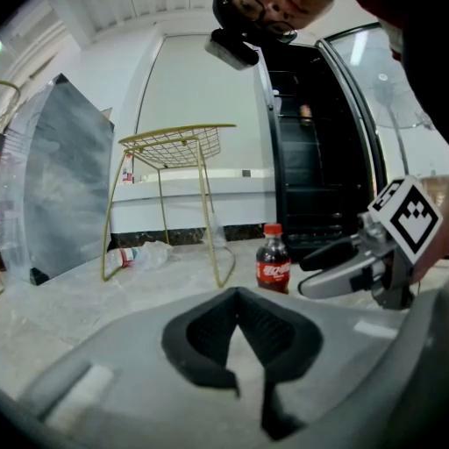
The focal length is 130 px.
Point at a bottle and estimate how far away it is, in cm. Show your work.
Pixel: (274, 260)
Edges: (256, 258), (289, 258)
Span in the image = 289 - 256 = 33 px
Actual span ≈ 5.4 cm
Depth = focal length × actual span / span in the image = 130 × 5.4 / 33 = 21.3 cm
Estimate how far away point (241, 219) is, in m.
0.80
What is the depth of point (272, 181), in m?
0.43
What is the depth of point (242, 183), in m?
0.78
